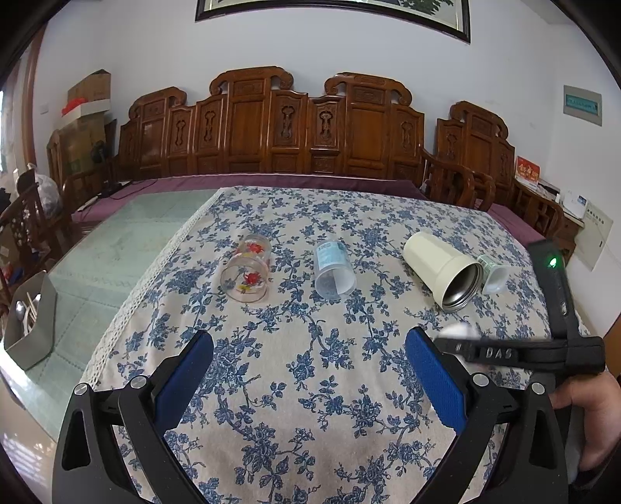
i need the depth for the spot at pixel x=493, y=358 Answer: 5.0 inches
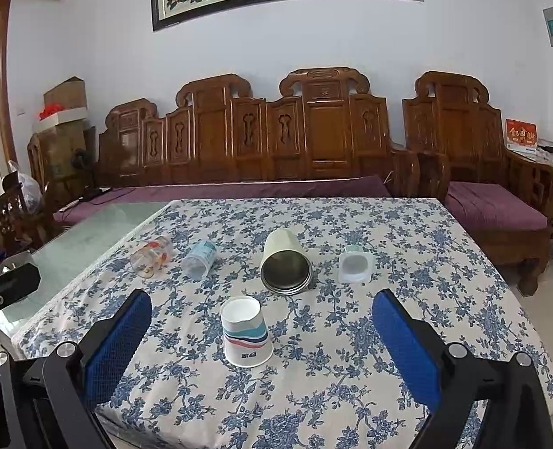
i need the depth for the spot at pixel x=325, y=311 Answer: 17.2 inches
